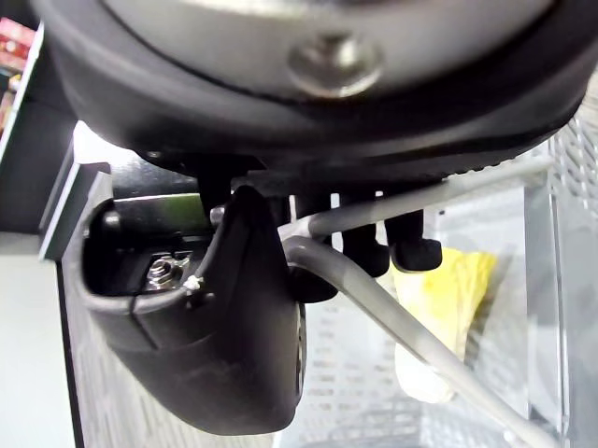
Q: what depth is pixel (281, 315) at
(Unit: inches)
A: 3.0
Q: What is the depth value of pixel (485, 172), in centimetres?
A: 13.7
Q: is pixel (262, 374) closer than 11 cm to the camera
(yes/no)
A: Yes.
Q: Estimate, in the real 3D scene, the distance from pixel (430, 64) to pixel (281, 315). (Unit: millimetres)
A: 65
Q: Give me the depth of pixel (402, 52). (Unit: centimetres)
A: 4.2
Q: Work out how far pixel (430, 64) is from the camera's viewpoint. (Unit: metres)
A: 0.044
